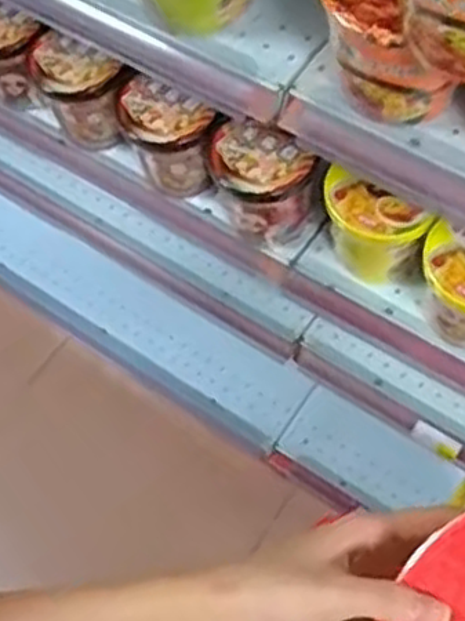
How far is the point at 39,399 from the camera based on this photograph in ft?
5.414

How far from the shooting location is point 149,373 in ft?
4.564

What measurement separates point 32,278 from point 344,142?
3.038 feet

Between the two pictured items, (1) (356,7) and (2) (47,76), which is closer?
(1) (356,7)

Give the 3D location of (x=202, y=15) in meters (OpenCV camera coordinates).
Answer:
(-0.025, -0.246, 0.733)

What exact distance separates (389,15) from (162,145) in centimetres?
35.9

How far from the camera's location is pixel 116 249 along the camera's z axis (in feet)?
4.355

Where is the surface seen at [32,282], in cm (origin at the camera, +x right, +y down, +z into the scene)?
(-34.1, -4.9, 152.7)

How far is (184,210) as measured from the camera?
98.9 centimetres

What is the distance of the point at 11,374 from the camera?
1.646 metres

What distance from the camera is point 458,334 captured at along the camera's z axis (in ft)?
2.808

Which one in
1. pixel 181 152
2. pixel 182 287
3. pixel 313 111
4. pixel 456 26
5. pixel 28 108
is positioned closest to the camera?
pixel 456 26

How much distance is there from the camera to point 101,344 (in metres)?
1.457

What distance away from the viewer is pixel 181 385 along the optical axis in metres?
1.361

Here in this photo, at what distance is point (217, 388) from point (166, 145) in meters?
0.533

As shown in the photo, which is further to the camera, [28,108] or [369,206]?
[28,108]

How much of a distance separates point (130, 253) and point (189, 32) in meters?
0.583

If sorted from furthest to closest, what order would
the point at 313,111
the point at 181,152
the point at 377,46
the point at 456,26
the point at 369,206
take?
the point at 181,152
the point at 369,206
the point at 313,111
the point at 377,46
the point at 456,26

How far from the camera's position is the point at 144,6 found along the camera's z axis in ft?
2.455

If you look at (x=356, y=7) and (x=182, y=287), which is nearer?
(x=356, y=7)

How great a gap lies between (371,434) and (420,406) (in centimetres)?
24.5

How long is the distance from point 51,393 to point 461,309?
3.293ft

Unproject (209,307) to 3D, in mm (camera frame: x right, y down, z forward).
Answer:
(-32, -5, 1213)
